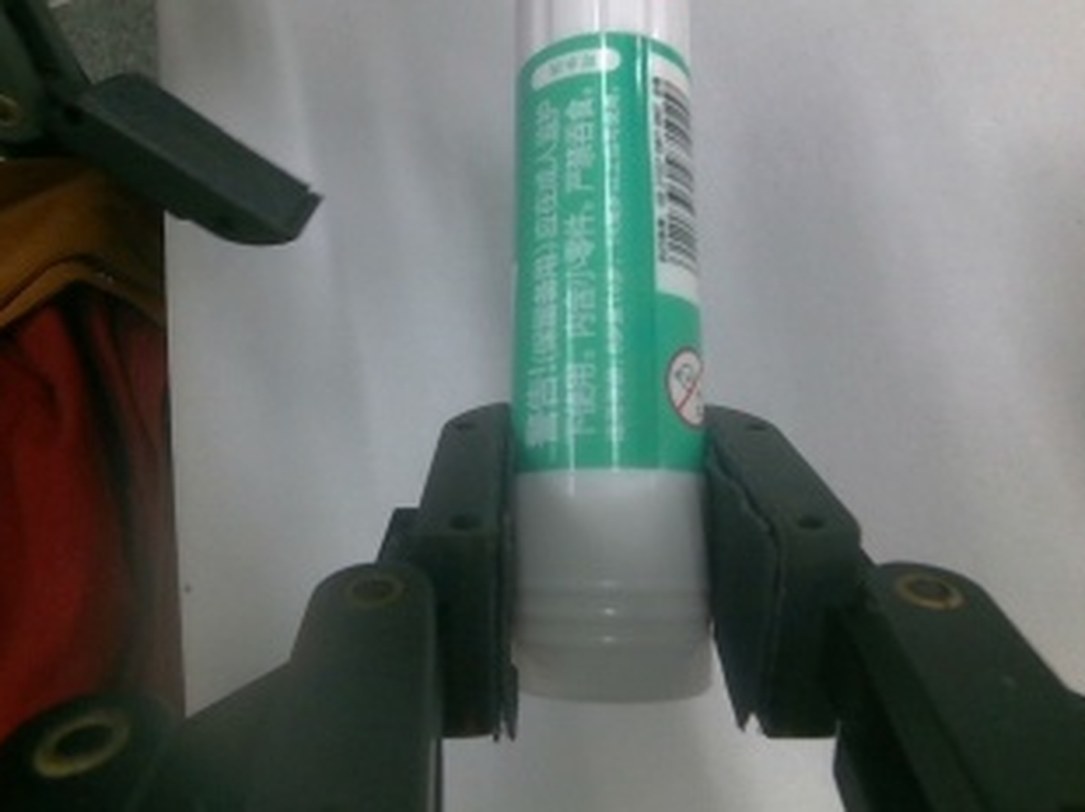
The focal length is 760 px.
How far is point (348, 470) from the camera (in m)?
0.19
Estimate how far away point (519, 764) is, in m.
0.17
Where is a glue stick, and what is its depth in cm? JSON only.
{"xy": [603, 393], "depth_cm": 7.6}
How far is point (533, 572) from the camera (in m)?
0.08
